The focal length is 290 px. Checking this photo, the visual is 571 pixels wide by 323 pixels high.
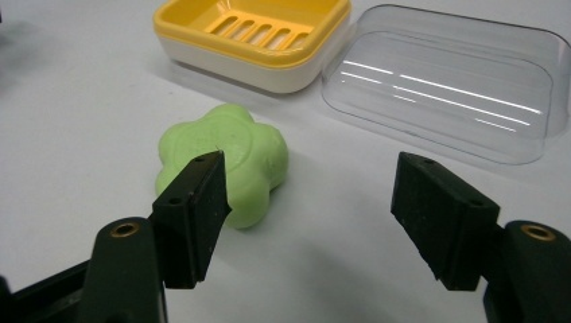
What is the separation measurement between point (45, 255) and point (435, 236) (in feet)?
0.60

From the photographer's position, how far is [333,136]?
0.581 feet

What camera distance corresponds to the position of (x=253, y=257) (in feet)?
0.46

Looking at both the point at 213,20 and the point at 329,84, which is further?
the point at 213,20

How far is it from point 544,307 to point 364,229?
0.10 m

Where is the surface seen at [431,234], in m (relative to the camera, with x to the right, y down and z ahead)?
(0.040, 0.020, 0.079)

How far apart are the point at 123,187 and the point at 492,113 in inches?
8.79

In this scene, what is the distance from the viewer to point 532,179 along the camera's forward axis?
0.15m

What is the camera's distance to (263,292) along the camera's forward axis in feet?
0.43

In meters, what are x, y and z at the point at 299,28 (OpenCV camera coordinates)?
(0.012, -0.104, 0.230)

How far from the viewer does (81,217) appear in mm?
163

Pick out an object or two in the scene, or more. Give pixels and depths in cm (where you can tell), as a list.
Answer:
- yellow soap dish (256, 34): 23.9 cm
- green flower-shaped soap (226, 152)

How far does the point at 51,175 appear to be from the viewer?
0.18 metres

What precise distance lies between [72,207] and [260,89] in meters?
0.14

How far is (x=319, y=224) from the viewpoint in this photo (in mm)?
146

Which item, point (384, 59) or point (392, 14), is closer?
point (384, 59)

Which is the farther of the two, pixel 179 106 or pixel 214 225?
pixel 179 106

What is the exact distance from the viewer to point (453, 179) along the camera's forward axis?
0.257 ft
